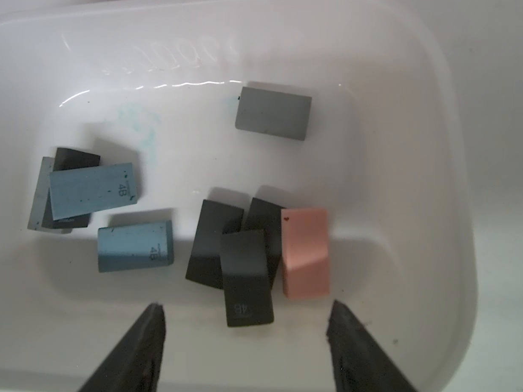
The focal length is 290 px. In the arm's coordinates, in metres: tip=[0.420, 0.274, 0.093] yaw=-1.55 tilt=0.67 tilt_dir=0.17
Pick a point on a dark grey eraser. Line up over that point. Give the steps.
Dark grey eraser: pixel (247, 288)
Going straight down, the gripper lands at: (259, 279)
Offset right in the picture ≈ -0.006 m
Offset up in the picture ≈ -0.005 m
Picture right, in the arm's axes = (cos(yaw), sin(yaw)) = (cos(-1.55), sin(-1.55)) = (0.021, -1.000)
Picture up, in the arm's axes = (-sin(yaw), cos(yaw)) = (1.000, 0.021)
Move = offset right * picture right + offset up * picture up = -0.006 * (0.021, -1.000) + (-0.005) * (1.000, 0.021) = (-0.005, 0.006) m
Target = tip + move = (0.420, 0.274) + (-0.005, 0.006) = (0.415, 0.280) m
Length of the move = sqrt((-0.005)^2 + 0.006^2) = 0.008 m
Lined up before the move (within 0.02 m)? 0.008 < 0.02, so yes
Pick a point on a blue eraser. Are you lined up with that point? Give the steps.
Blue eraser: pixel (134, 247)
Going straight down, the gripper lands at: (259, 279)
Offset right in the picture ≈ -0.077 m
Offset up in the picture ≈ 0.014 m
Picture right, in the arm's axes = (cos(yaw), sin(yaw)) = (cos(-1.55), sin(-1.55)) = (0.021, -1.000)
Picture up, in the arm's axes = (-sin(yaw), cos(yaw)) = (1.000, 0.021)
Move = offset right * picture right + offset up * picture up = -0.077 * (0.021, -1.000) + 0.014 * (1.000, 0.021) = (0.012, 0.077) m
Target = tip + move = (0.420, 0.274) + (0.012, 0.077) = (0.432, 0.351) m
Length of the move = sqrt(0.012^2 + 0.077^2) = 0.078 m
Lined up (within 0.02 m)? 0.078 >= 0.02, so no
